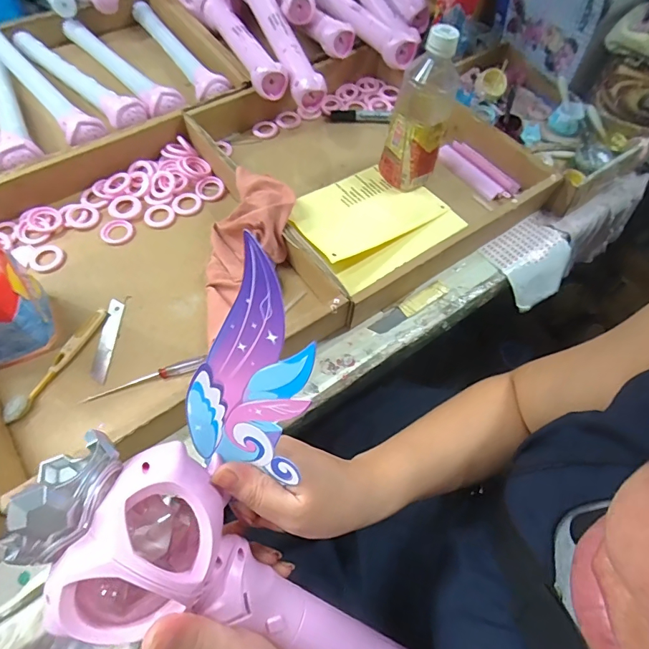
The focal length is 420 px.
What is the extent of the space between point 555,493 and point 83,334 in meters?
0.45

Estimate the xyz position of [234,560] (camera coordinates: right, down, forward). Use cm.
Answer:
(-5.3, 13.8, 24.7)

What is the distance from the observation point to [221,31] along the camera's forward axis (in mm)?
655

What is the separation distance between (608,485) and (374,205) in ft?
1.43

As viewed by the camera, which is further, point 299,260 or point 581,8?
point 581,8

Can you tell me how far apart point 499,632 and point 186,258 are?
1.513 feet

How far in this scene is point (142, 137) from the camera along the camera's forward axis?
55.7cm

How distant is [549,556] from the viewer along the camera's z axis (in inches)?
9.62

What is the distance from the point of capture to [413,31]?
0.65 metres

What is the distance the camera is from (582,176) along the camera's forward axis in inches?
23.63

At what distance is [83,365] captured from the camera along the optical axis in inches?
17.33

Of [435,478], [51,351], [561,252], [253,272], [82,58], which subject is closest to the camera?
[253,272]

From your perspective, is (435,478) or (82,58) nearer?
(435,478)

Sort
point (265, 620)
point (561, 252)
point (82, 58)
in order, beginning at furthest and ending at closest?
point (82, 58), point (561, 252), point (265, 620)

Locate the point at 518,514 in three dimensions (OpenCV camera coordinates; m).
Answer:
(0.130, 0.127, 0.282)

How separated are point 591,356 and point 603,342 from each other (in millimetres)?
12

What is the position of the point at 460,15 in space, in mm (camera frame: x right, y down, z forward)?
(204, -462, 633)

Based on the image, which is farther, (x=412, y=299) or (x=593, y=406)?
(x=412, y=299)

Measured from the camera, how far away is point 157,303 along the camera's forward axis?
0.48 m

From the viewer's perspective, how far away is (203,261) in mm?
508

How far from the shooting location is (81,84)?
0.62 metres

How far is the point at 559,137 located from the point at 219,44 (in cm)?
54.5

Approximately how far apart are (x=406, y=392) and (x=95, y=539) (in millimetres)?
423
